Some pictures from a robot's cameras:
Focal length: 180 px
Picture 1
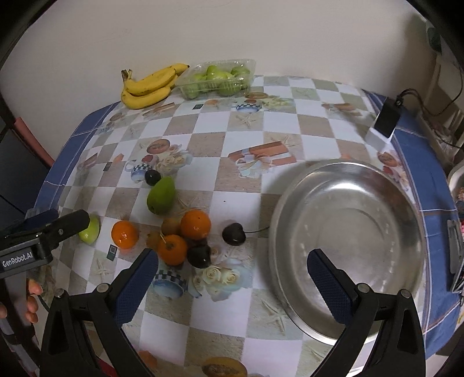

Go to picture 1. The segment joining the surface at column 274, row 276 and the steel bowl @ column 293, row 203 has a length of 9.1 cm.
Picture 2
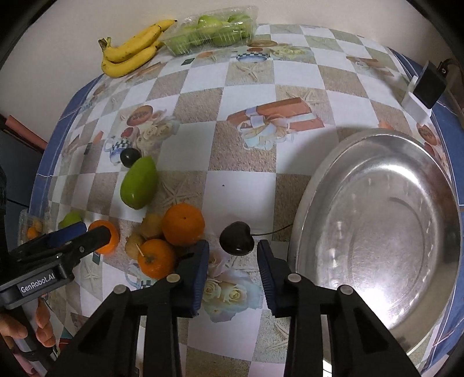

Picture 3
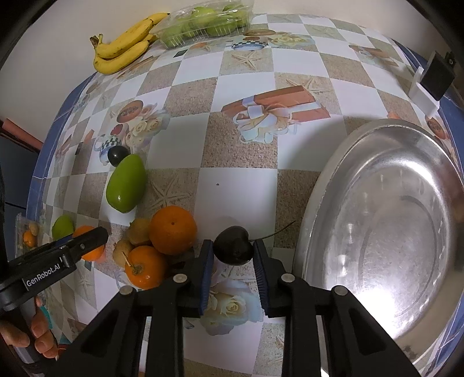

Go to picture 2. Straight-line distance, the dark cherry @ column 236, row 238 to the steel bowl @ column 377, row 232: 13.5 cm.
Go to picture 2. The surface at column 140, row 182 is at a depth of 15.8 cm.
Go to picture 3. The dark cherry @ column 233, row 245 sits 11.7 cm from the camera.
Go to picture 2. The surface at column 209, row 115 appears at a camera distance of 19.4 cm.
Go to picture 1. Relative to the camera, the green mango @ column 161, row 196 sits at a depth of 22.7 cm.
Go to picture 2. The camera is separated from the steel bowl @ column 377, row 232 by 12.5 cm.
